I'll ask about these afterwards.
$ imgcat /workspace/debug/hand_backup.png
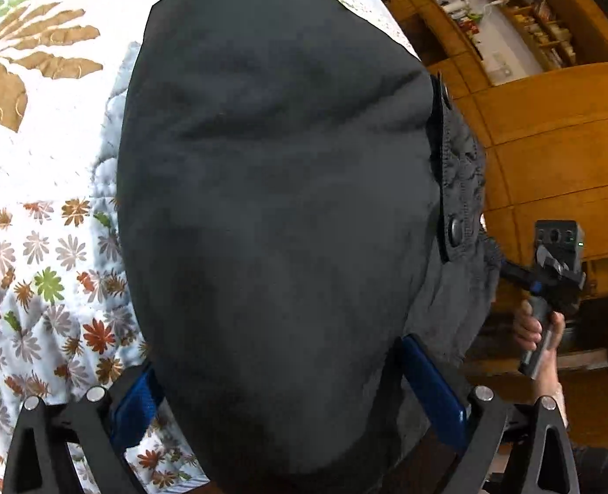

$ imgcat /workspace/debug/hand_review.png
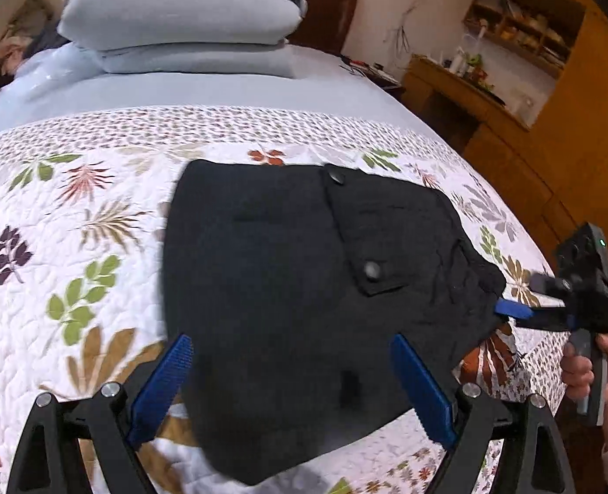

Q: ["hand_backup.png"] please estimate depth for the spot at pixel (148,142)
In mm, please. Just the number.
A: 74
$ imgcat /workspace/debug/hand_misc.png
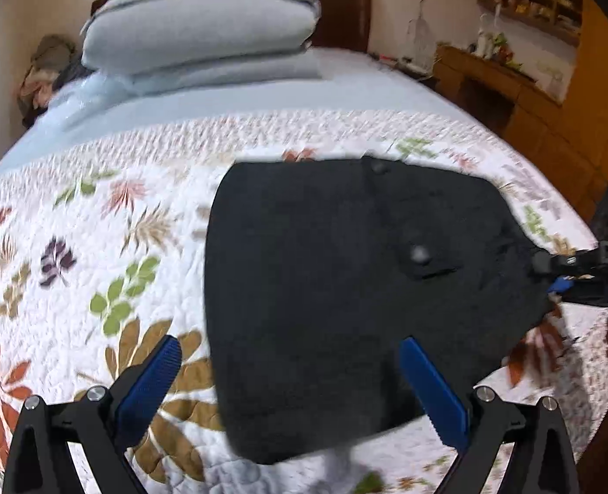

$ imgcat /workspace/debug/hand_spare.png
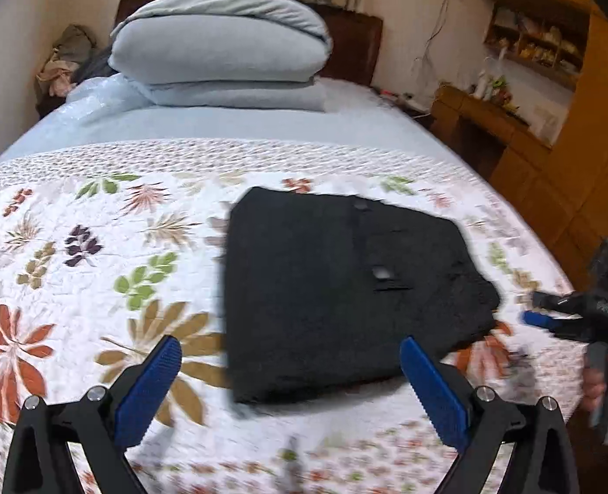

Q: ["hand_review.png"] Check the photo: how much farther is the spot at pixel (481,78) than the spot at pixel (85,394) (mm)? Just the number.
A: 1630
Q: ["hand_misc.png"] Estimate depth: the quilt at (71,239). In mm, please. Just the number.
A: 250
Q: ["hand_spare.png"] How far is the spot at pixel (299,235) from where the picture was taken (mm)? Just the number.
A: 266
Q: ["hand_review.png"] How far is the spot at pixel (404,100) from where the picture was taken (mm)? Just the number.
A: 1990
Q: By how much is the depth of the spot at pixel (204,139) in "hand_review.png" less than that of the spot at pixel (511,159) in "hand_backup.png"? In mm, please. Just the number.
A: 786
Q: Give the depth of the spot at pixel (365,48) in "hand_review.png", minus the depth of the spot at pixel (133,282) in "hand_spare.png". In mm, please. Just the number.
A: 1378
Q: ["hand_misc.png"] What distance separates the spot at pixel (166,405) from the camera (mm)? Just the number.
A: 151
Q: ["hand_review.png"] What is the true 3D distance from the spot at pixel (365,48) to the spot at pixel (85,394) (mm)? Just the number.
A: 2352
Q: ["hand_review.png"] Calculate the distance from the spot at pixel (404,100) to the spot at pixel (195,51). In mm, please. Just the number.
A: 1991
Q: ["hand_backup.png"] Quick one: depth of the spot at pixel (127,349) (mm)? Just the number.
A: 88
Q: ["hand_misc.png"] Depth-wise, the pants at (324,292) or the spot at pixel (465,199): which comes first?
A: pants at (324,292)
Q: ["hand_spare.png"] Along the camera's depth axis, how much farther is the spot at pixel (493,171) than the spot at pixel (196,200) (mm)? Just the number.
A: 1137
